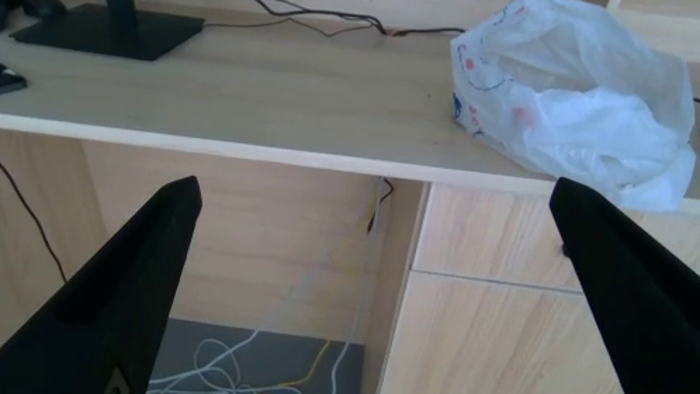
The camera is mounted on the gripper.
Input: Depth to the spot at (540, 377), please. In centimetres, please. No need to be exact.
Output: The camera is 64 centimetres from the spot at (540, 377).
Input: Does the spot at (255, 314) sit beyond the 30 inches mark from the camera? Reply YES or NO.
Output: YES
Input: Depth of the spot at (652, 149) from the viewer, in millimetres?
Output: About 421 millimetres from the camera.
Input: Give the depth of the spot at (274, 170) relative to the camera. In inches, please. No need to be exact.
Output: It's 41 inches away.
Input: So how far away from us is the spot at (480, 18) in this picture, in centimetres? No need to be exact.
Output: 83 centimetres.
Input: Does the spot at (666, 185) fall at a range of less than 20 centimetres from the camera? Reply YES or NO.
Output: NO
